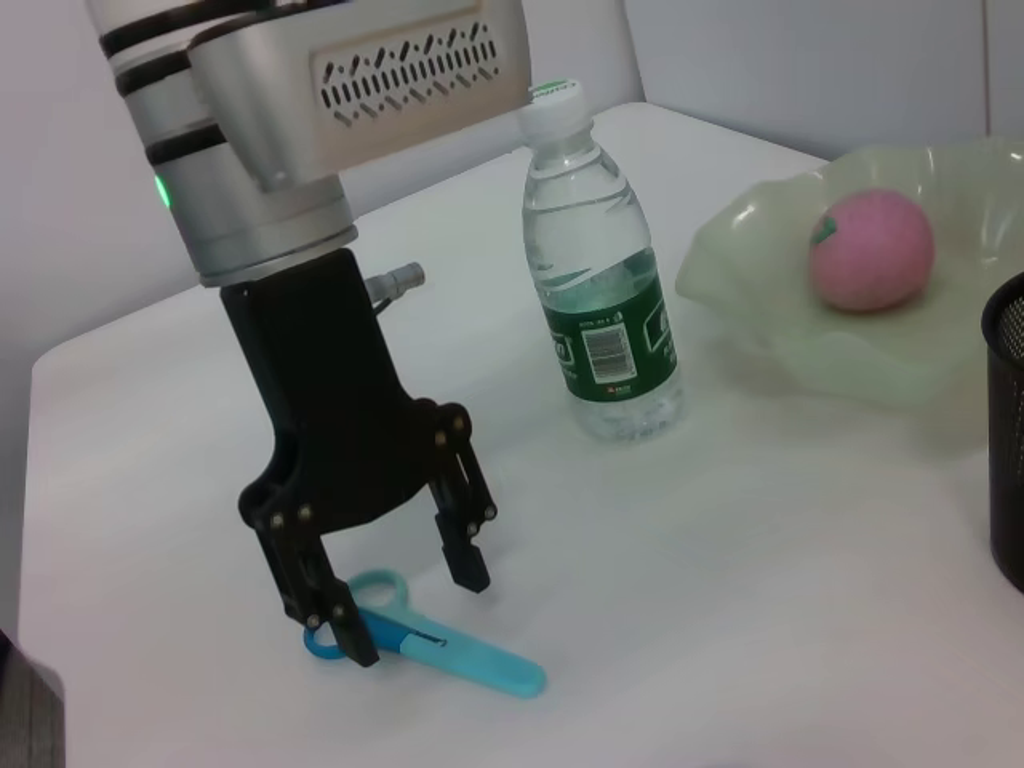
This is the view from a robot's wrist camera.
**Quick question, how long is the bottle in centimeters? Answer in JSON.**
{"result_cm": 17.9}

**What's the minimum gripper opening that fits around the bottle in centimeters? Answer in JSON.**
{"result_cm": 5.9}

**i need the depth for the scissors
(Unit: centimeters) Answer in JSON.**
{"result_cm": 40.1}

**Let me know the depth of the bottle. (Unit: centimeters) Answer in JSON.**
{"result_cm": 44.7}

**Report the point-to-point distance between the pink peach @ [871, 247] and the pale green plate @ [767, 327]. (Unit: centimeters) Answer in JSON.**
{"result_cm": 6.8}

